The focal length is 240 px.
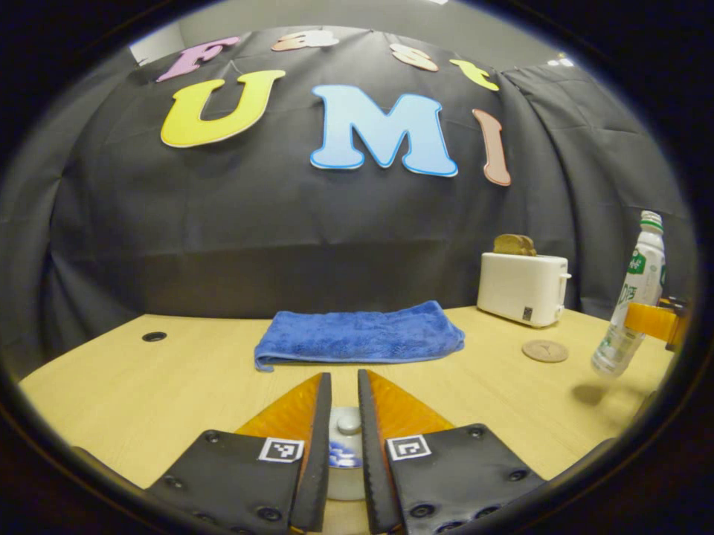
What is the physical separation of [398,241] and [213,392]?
506 mm

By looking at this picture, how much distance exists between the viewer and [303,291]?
21.00 inches

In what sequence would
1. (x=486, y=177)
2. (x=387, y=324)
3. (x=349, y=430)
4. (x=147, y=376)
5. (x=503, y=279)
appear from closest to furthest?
(x=349, y=430) < (x=147, y=376) < (x=387, y=324) < (x=503, y=279) < (x=486, y=177)

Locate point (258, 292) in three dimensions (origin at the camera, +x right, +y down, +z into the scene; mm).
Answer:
(-229, 65, 517)

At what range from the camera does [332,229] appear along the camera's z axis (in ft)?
1.722

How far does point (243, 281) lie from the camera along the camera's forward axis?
0.506m

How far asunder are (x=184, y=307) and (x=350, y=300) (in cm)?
43.6

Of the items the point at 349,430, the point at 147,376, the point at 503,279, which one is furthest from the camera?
the point at 503,279

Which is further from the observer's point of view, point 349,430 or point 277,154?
point 277,154

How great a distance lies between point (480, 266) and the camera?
23.76 inches

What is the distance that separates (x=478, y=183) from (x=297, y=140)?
0.511 meters

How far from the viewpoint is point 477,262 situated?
61.5cm

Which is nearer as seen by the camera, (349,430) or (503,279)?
(349,430)

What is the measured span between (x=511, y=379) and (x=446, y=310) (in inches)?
14.02

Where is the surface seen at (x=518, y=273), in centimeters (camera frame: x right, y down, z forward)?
(38.4, 1.1, 46.8)

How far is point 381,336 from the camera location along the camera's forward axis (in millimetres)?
380

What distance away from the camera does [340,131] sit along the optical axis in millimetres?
503

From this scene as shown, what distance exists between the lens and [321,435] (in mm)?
63

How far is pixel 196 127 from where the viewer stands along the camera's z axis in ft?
1.369

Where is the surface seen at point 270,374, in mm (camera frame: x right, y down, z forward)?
(-125, 179, 299)

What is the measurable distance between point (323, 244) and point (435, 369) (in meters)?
0.368

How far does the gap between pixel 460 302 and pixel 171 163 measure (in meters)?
0.901

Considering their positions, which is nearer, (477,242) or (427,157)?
(427,157)
